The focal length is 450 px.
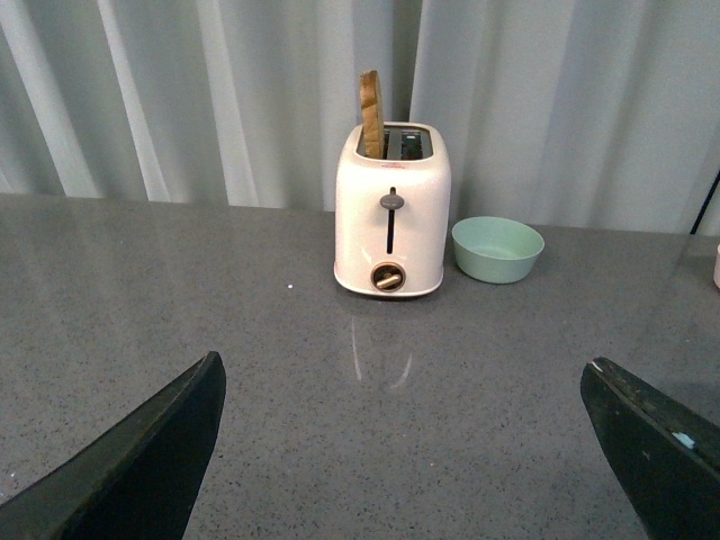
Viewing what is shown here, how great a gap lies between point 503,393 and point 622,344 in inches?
6.58

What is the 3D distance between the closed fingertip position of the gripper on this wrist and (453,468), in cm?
28.9

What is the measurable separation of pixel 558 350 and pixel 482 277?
14.0 centimetres

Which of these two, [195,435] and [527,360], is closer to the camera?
[195,435]

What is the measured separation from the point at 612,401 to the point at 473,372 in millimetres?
367

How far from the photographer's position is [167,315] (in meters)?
0.518

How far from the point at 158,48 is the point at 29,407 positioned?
52.4 centimetres

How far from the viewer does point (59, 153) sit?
0.760m

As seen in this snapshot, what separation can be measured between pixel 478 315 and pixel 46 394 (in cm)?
44.9

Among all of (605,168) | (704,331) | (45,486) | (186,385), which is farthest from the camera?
(605,168)

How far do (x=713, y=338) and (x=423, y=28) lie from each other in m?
0.514

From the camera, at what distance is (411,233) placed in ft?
1.575

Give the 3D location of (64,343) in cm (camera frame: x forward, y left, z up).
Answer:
(47.4, 31.4, -7.2)

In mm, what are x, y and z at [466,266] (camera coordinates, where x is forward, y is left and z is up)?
(583, -138, 13)

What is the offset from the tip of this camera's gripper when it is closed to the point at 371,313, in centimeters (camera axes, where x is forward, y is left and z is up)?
(42.5, -0.5, -2.2)

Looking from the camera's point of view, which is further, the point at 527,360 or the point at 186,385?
the point at 527,360

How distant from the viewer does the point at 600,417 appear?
93 millimetres

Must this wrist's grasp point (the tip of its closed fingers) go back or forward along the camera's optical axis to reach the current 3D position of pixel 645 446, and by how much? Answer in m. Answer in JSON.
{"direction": "back", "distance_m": 0.021}

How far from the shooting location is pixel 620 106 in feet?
2.083

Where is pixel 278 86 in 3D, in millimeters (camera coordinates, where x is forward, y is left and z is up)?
(682, 124, 290)

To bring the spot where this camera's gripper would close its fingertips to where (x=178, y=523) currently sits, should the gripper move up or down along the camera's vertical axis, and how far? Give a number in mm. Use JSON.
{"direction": "down", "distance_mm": 24}

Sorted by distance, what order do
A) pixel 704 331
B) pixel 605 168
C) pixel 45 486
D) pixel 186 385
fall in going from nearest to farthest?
pixel 45 486
pixel 186 385
pixel 704 331
pixel 605 168

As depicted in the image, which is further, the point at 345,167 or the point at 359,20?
the point at 359,20

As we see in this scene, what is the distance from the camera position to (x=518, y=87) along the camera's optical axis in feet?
2.071

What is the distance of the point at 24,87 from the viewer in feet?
2.361

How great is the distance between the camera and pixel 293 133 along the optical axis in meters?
0.731

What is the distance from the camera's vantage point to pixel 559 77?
61.7 centimetres
